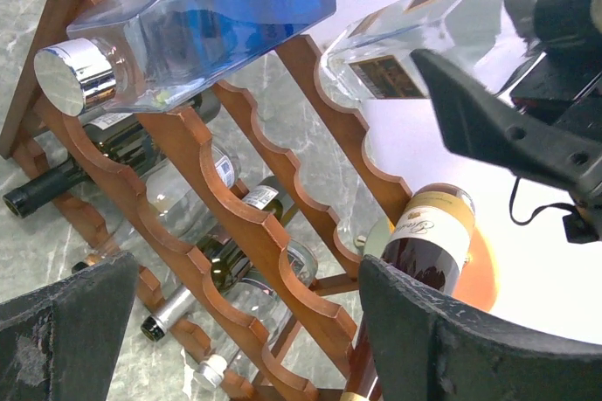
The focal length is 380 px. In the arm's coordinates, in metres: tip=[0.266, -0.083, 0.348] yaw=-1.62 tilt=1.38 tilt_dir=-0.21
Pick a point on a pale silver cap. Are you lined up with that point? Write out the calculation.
Pale silver cap: at (76, 79)
Where the gripper would land if lowered straight down: (41, 332)
Error right in the image ≈ -0.068 m (measured in the arm's xy plane; from this camera angle, the point appears right of the landing spot)
Error up in the image ≈ 0.084 m
Image right, in the arm's axes = (cos(yaw), sin(yaw)) = (cos(-1.62), sin(-1.62)) = (-0.049, -0.999)
Image up, in the arm's axes = (-sin(yaw), cos(yaw)) = (0.999, -0.049)
Move = error right × image right + error up × image up = -0.068 × (-0.049, -0.999) + 0.084 × (0.999, -0.049) = (0.087, 0.064) m
Target = tip + move = (0.266, -0.083) + (0.087, 0.064) = (0.353, -0.019) m
Distance to move = √(0.087² + 0.064²) = 0.108 m
Lined up (within 0.02 m)? 0.108 ≥ 0.02, so no
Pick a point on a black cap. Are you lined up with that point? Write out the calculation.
Black cap: at (153, 331)
Where the gripper would land if lowered straight down: (41, 332)
Error right in the image ≈ 0.104 m
Error up in the image ≈ 0.007 m
Image right, in the arm's axes = (cos(yaw), sin(yaw)) = (cos(-1.62), sin(-1.62)) = (-0.049, -0.999)
Image up, in the arm's axes = (-sin(yaw), cos(yaw)) = (0.999, -0.049)
Move = error right × image right + error up × image up = 0.104 × (-0.049, -0.999) + 0.007 × (0.999, -0.049) = (0.002, -0.104) m
Target = tip + move = (0.266, -0.083) + (0.002, -0.104) = (0.268, -0.187) m
Distance to move = √(0.002² + (-0.104)²) = 0.104 m
Lined up (within 0.02 m)? 0.104 ≥ 0.02, so no
